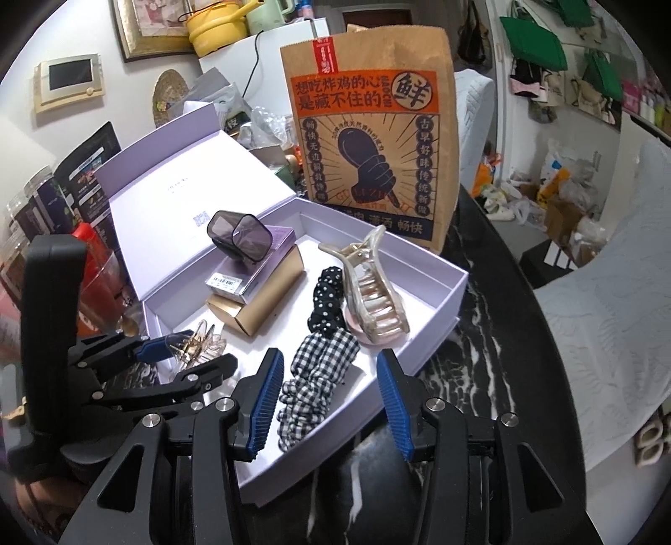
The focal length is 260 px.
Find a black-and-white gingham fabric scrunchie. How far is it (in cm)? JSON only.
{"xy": [319, 369], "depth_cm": 16.7}
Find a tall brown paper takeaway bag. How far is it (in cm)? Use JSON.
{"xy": [369, 126], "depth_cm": 19.7}
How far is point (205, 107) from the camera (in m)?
0.31
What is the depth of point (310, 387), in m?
0.16
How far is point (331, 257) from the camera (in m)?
0.29
